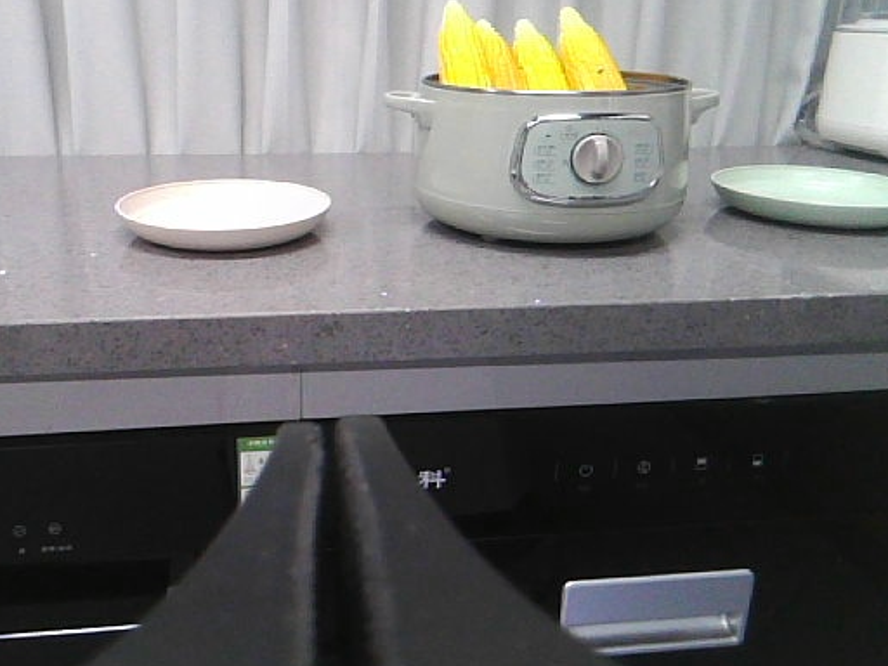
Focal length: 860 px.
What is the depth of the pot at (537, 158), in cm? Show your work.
Physical span ≈ 22.2 cm
Edge pixels: (419, 159), (686, 157)
Span in pixels = √((686 − 419)² + (159 − 157)²) = 267 px
Distance from the camera = focal length × physical span ÷ span in pixels = 860 × 22.2 ÷ 267 = 71.5 cm
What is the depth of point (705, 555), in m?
0.70
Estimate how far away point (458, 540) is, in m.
0.09
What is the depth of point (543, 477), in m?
0.66
